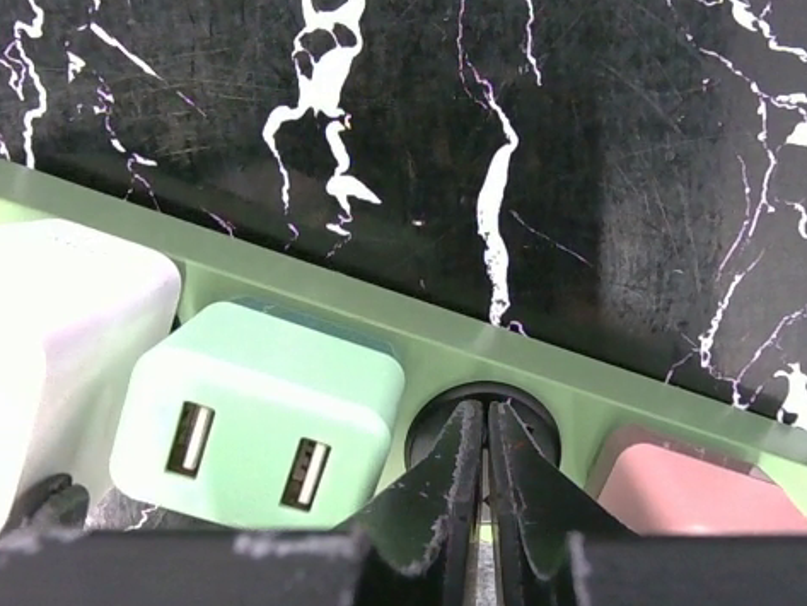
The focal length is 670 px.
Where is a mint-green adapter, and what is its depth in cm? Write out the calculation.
Pixel: (256, 422)
Edge pixels: (131, 385), (388, 453)
Apparent span = sqrt((388 - 131)^2 + (453 - 385)^2) = 266 px
Physical span: about 3.9 cm
Depth = focal length * physical span / apparent span = 670 * 3.9 / 266 = 9.8 cm
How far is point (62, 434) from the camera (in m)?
0.095
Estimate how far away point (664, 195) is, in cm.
17.2
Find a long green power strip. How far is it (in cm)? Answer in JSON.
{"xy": [442, 349], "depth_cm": 14.9}
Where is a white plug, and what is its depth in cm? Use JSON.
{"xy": [52, 303], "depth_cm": 9.5}
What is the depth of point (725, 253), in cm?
17.7
